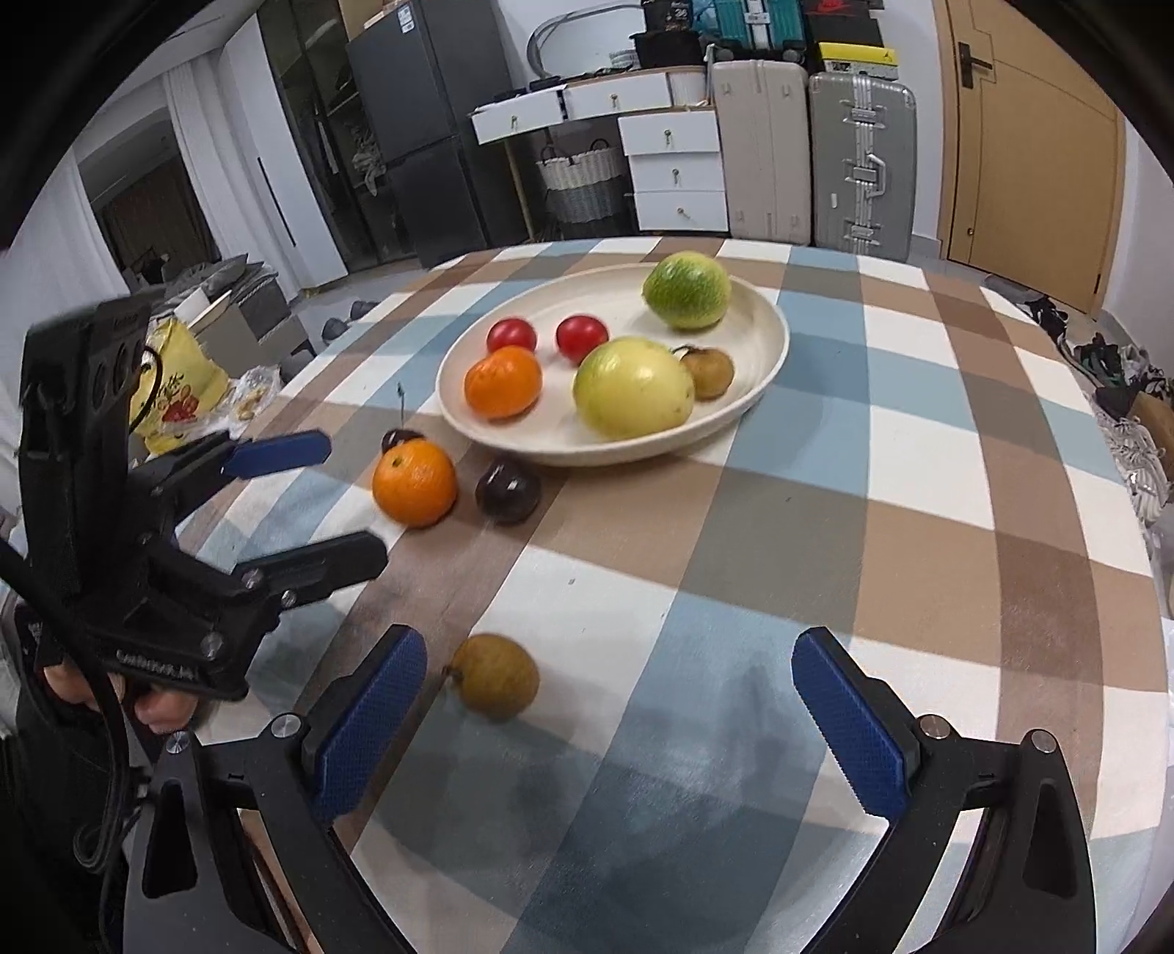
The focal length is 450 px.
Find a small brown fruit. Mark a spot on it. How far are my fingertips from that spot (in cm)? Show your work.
Where the fingertips would meet: at (612, 632), depth ≈ 12.9 cm
Small brown fruit: at (709, 373), depth ≈ 25.8 cm
Ahead = object depth - fingertip depth = 25.8 - 12.9 = 12.9 cm
Right of the fingertips ≈ 5.9 cm
Down from the fingertips ≈ -11.8 cm
Straight-line distance = sqrt(ahead^2 + right^2 + down^2) = sqrt(12.9^2 + 5.9^2 + (-11.8)^2) = 18.5 cm
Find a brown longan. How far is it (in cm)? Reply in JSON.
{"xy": [496, 683], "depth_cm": 15.7}
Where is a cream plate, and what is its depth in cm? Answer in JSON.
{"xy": [771, 331], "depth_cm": 28.6}
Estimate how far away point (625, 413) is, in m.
0.221
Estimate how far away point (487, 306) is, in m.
0.458
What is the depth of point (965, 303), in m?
0.331
